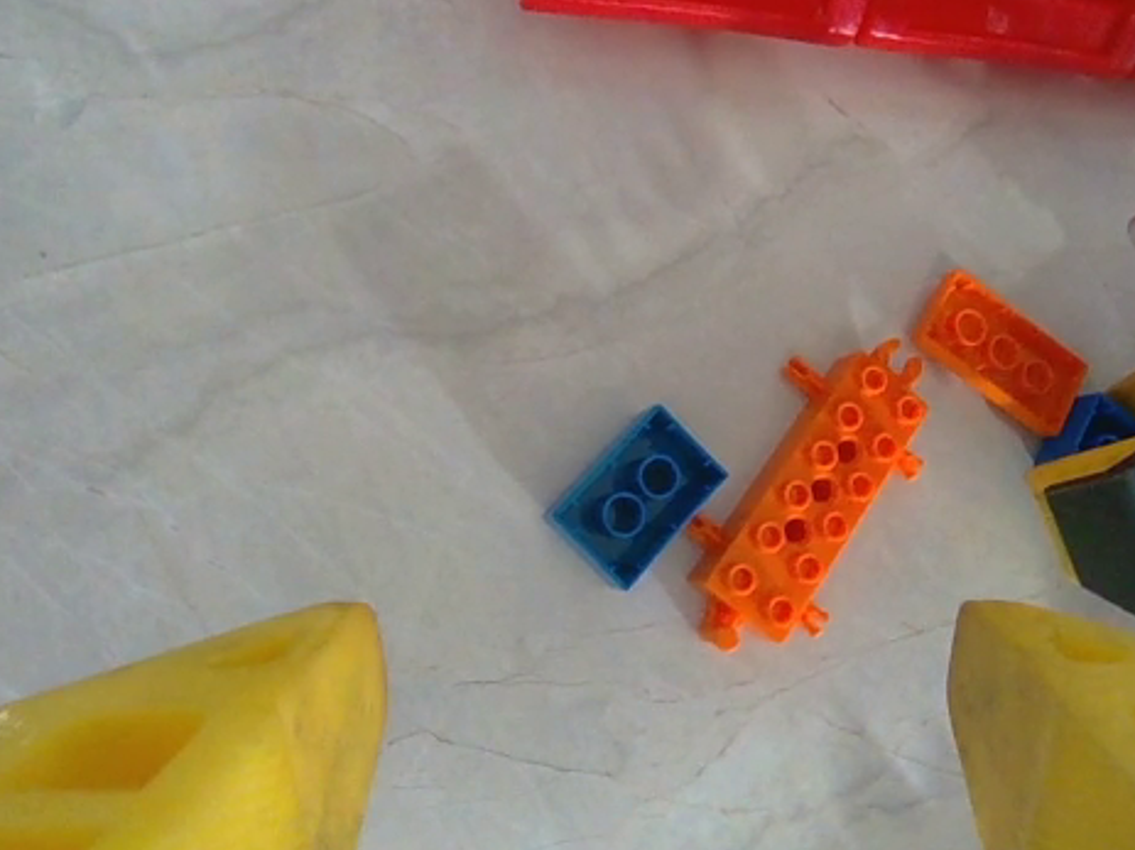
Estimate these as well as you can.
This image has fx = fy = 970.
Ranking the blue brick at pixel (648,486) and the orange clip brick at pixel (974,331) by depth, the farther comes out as the orange clip brick.
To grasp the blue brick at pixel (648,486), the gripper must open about 3.3 cm.
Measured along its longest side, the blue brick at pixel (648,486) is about 4.9 cm.
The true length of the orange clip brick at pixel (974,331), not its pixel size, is 6.7 cm.
